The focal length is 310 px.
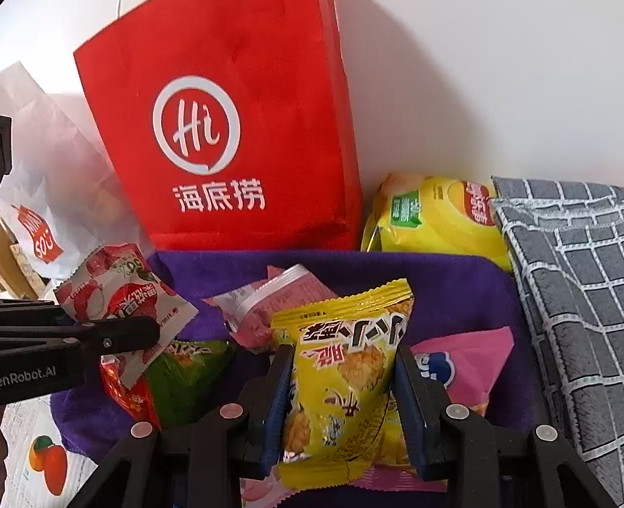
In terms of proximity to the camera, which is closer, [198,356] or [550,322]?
[550,322]

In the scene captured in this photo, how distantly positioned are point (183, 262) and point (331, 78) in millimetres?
217

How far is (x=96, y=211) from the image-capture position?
279 mm

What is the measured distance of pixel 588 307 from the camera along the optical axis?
0.512ft

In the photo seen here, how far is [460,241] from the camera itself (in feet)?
0.770

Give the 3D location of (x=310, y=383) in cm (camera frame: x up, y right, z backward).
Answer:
(-4.4, -0.1, -9.7)

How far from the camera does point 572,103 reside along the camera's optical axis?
0.203 metres

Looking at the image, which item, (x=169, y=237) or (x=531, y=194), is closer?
(x=531, y=194)

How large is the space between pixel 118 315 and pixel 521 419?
0.226m

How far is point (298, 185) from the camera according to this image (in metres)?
0.222

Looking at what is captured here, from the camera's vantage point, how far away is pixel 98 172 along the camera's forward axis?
28.0 centimetres

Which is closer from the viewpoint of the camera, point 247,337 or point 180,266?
point 247,337

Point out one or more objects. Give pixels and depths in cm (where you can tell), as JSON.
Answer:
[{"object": "grey checked cloth box", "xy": [610, 295]}, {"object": "yellow crisp bag", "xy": [432, 216], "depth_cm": 25.1}, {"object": "purple bin", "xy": [462, 275], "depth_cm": 21.3}, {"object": "pink packet", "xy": [462, 365], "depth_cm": 12.8}, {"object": "white plastic bag", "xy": [41, 196]}, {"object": "yellow packet", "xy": [343, 374], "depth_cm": 9.8}]

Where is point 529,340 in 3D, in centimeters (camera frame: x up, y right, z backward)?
(-5.9, 15.2, -16.9)

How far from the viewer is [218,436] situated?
65 mm

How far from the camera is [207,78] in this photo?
0.176 metres

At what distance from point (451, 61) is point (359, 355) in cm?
27.3

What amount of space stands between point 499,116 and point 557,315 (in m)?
0.212
